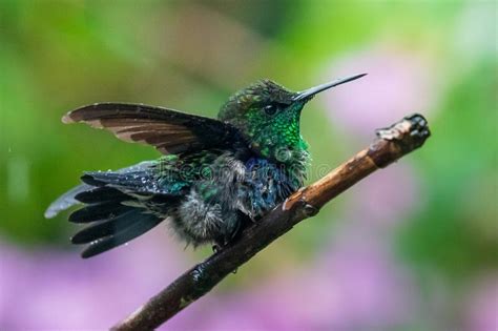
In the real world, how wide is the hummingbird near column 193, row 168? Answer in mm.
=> 39 mm
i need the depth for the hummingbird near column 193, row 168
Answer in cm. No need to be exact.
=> 31 cm
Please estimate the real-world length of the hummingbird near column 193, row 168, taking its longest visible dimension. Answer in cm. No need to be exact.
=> 10 cm
